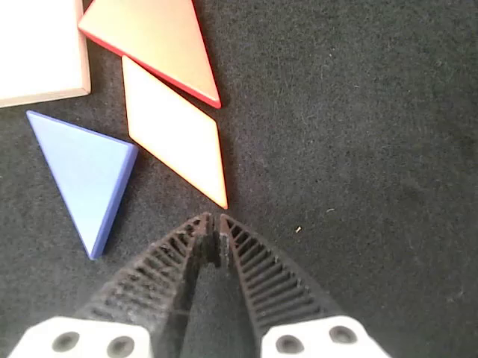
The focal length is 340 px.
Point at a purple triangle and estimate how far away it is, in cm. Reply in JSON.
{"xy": [86, 170], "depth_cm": 13.2}
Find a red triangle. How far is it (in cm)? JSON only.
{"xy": [153, 41], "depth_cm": 14.1}
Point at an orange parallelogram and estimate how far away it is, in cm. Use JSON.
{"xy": [177, 130], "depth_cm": 13.1}
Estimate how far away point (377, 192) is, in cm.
13.5
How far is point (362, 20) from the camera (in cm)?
14.1
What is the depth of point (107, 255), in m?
0.136
